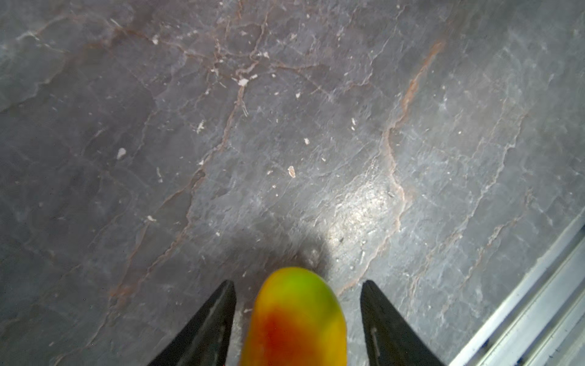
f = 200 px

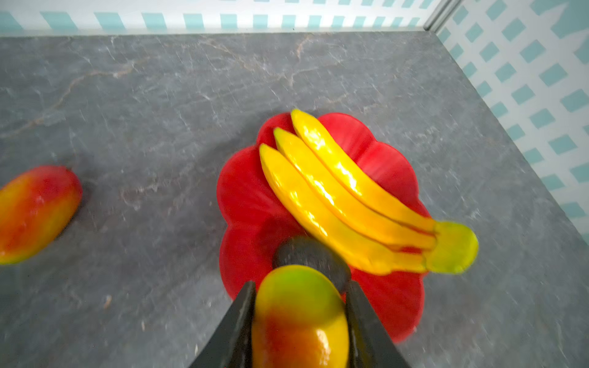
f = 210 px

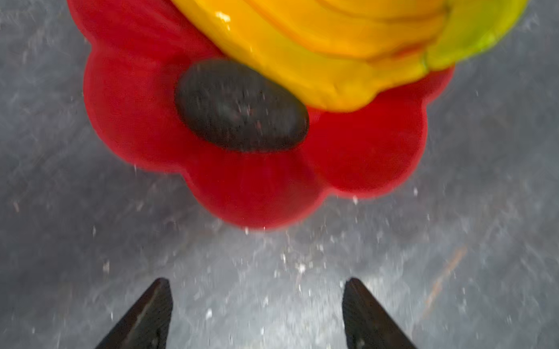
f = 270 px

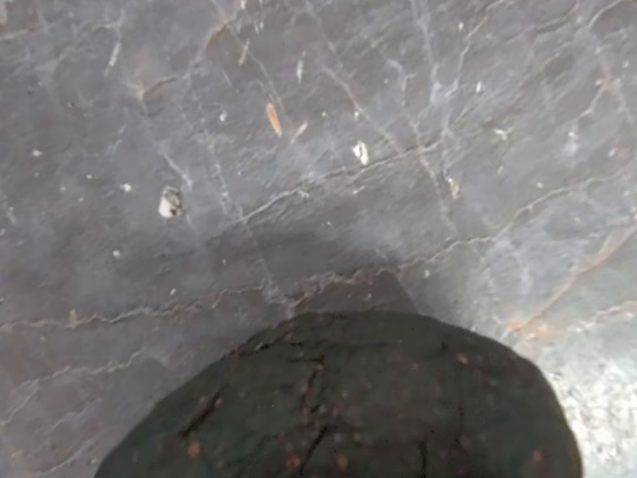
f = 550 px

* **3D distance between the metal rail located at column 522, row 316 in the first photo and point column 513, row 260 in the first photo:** 4 centimeters
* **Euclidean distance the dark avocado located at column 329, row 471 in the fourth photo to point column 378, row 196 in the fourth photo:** 6 centimeters
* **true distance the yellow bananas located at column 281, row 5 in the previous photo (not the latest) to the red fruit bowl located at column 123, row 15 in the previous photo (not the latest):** 11 centimeters
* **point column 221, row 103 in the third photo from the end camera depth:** 30 centimeters
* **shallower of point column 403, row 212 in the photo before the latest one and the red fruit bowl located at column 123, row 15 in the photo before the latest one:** the red fruit bowl located at column 123, row 15 in the photo before the latest one
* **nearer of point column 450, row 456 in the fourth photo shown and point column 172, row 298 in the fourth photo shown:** point column 450, row 456 in the fourth photo shown
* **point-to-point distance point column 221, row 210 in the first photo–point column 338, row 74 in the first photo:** 10 centimeters
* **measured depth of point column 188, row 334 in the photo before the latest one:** 19 centimeters
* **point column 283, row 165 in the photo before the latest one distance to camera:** 19 centimeters
